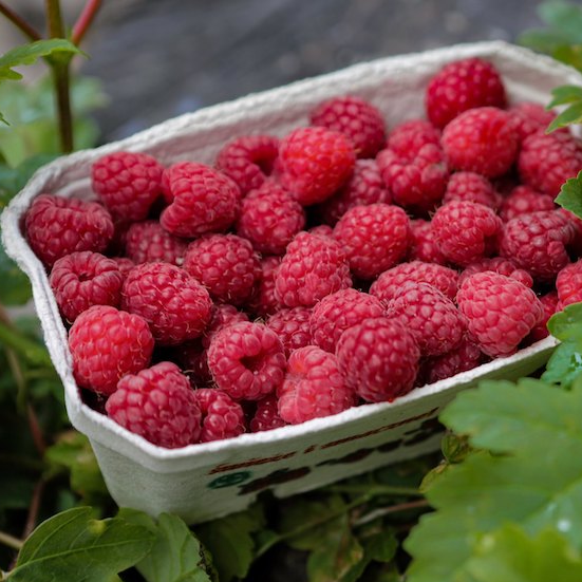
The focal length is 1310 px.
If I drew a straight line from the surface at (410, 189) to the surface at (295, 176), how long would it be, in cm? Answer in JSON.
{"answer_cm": 3.3}
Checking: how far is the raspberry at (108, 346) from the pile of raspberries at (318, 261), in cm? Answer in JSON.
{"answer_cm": 6.1}
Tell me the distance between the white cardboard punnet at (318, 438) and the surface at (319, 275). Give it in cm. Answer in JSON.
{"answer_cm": 4.6}
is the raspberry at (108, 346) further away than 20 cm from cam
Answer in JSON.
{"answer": true}
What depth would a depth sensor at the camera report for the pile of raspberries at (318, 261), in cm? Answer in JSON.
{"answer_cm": 35.2}
